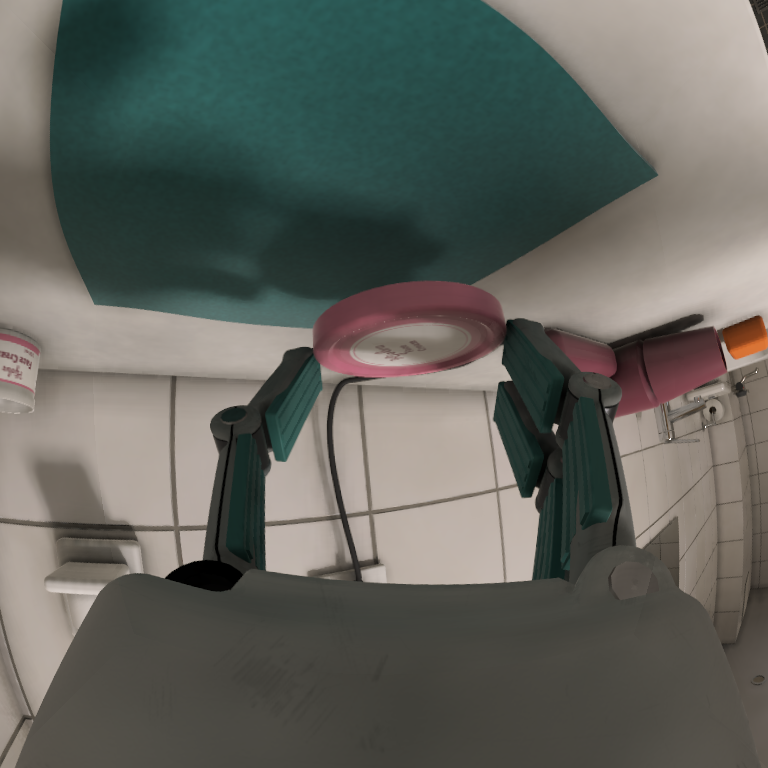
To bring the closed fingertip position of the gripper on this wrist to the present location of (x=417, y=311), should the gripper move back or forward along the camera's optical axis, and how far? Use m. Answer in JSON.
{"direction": "back", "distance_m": 0.030}

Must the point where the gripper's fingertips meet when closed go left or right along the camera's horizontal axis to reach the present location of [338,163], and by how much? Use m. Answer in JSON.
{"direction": "left", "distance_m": 0.024}

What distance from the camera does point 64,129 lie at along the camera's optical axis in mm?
61

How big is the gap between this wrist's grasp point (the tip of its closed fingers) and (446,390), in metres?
0.357

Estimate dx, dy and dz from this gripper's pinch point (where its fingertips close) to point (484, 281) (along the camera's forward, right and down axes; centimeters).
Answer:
(7.4, 4.9, -6.1)

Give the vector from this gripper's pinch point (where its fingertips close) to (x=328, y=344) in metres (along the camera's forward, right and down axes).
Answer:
(-0.012, -0.027, -0.014)

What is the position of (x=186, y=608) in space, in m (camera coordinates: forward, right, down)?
(0.032, -0.022, 0.025)

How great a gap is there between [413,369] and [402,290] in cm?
6.4

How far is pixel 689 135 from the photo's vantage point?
0.084 m

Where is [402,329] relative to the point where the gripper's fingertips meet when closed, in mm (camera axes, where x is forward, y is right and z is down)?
(-15, -3, -19)

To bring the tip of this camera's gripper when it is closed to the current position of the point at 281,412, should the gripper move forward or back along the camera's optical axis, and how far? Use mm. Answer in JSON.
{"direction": "back", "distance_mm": 26}

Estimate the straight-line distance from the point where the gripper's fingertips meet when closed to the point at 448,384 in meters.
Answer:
0.328

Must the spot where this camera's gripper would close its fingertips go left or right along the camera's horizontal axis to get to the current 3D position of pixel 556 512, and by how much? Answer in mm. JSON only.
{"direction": "right", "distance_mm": 34}

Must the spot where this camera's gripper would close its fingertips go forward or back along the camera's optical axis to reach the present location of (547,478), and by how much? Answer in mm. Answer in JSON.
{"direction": "back", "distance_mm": 32}

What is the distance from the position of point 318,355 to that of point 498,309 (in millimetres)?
63

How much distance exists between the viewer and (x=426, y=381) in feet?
1.393

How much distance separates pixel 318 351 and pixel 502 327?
6.2cm

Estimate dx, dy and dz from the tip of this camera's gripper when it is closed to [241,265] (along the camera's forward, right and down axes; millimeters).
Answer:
(27, -75, -57)

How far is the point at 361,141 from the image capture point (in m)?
0.098

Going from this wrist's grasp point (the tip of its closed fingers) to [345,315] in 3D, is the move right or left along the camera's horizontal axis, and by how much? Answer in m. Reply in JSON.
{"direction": "left", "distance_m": 0.020}
